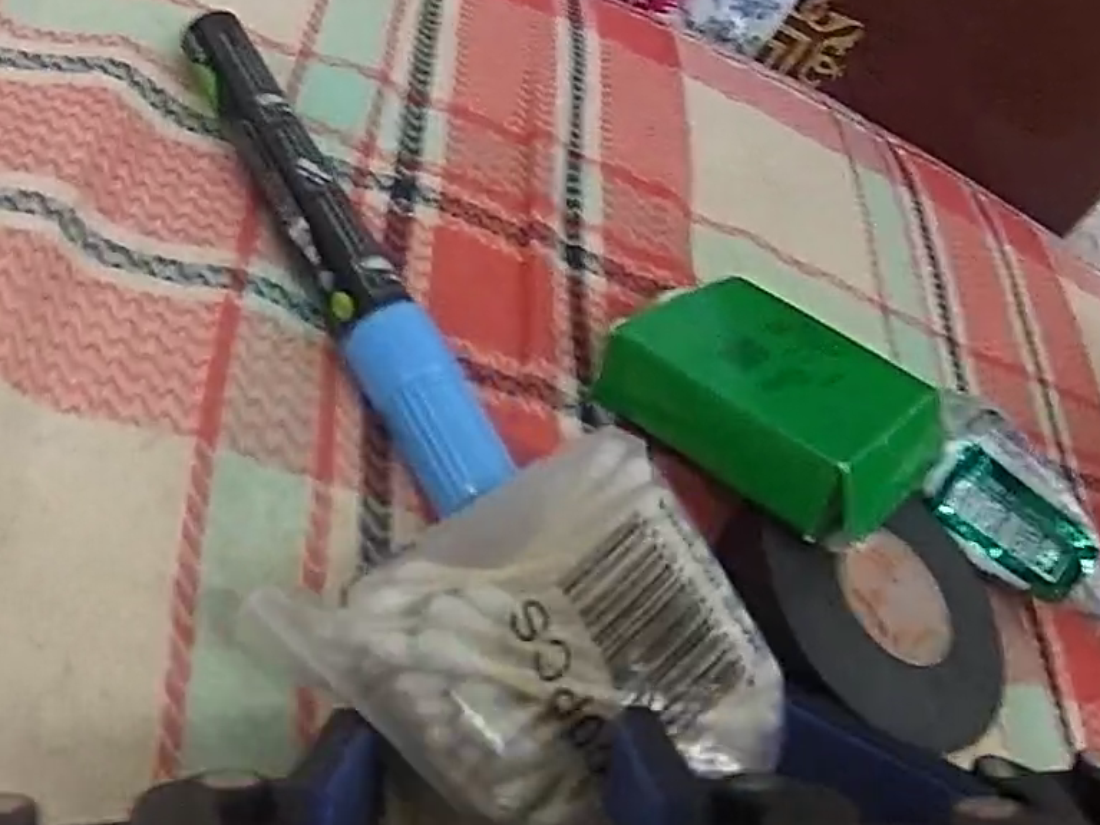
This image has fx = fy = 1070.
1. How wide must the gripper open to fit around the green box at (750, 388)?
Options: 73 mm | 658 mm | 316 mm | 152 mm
73 mm
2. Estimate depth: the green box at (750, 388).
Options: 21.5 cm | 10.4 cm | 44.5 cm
21.5 cm
